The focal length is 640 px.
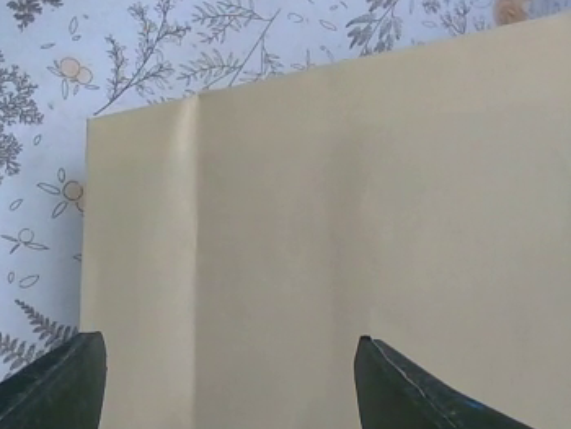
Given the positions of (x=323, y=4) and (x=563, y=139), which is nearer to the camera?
(x=563, y=139)

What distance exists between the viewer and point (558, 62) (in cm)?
18.9

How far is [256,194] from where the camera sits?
0.224 m

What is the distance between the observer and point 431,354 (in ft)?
0.639

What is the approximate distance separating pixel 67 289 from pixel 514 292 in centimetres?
19.9

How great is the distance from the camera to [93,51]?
1.054 ft

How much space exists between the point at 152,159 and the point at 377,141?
0.280 feet

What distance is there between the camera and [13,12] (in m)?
0.302

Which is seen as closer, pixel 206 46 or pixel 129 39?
pixel 129 39

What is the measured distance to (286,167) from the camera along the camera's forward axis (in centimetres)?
22.1

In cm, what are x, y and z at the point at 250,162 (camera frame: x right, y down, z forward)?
(-1.3, -1.8, 22.7)

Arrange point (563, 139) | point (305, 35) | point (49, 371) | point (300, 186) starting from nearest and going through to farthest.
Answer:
point (49, 371), point (563, 139), point (300, 186), point (305, 35)

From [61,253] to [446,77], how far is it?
0.189m

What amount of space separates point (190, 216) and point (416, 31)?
0.286 m

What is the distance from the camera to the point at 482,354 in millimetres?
189

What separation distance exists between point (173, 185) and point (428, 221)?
0.306ft

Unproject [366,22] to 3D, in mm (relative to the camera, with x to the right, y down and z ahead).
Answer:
(51, -124, 432)

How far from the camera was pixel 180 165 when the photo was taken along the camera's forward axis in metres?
0.237

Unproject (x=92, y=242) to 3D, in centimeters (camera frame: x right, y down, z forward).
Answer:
(-7.4, 1.1, 24.2)

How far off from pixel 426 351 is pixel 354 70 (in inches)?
3.65

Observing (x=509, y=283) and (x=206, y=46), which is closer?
(x=509, y=283)

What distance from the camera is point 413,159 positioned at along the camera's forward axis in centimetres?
20.4

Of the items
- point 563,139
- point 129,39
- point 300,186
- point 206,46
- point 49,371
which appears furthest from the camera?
point 206,46
